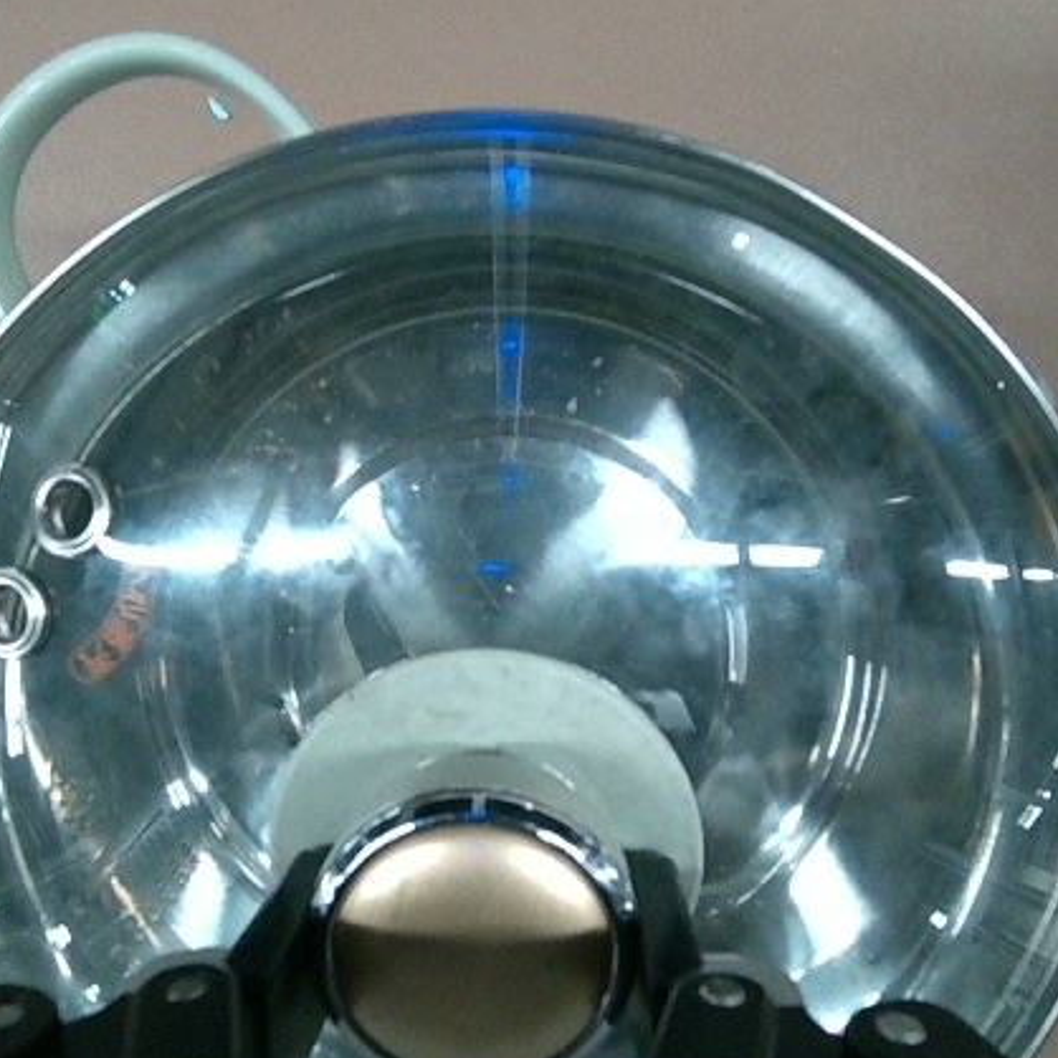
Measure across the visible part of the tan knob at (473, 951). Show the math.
Real size ≈ 3.8 cm
Endpoints: (332, 951), (613, 951)
Apparent size = 613 − 332 = 281 px
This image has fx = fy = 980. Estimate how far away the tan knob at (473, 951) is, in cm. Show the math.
Depth = focal length × real size ÷ apparent size = 980 × 3.8 ÷ 281 = 13.3 cm
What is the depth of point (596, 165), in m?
0.177
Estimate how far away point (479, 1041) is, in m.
0.135
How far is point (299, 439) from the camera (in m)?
0.209
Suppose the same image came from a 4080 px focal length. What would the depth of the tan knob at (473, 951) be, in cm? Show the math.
Depth = focal length × real size ÷ apparent size = 4080 × 3.8 ÷ 281 = 55.2 cm
